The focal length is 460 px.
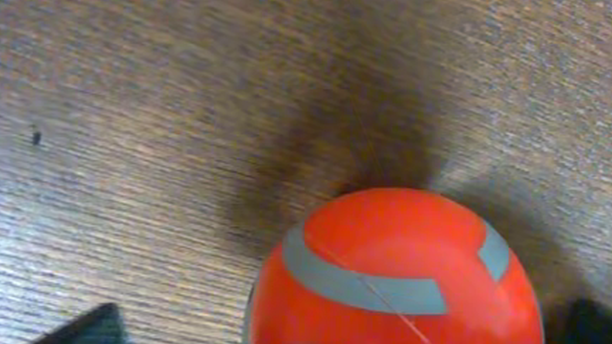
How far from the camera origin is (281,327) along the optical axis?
0.080 metres

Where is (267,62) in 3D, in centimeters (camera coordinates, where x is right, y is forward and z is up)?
(-0.9, 11.3, 2.7)

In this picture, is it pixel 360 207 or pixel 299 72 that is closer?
pixel 360 207

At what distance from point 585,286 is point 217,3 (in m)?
0.129

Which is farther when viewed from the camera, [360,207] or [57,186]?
[57,186]

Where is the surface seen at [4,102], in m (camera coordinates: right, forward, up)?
(-0.070, 0.114, 0.016)

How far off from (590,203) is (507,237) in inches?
1.02

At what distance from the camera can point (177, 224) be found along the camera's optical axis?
0.401ft

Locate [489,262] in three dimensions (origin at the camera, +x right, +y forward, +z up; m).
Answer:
(0.033, 0.081, -0.016)

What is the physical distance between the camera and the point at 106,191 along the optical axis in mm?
120

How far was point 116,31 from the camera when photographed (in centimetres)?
11.1

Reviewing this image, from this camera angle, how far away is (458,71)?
115 mm

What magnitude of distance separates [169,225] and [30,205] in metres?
0.033

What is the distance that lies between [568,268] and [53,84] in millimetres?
146

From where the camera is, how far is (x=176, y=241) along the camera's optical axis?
123 mm

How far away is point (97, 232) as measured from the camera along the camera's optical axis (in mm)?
122

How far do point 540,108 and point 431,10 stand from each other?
0.040 meters

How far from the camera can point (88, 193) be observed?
0.393ft

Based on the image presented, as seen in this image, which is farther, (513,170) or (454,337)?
(513,170)

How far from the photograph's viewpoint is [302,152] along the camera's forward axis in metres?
0.118

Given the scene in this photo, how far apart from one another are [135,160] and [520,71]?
10.1cm
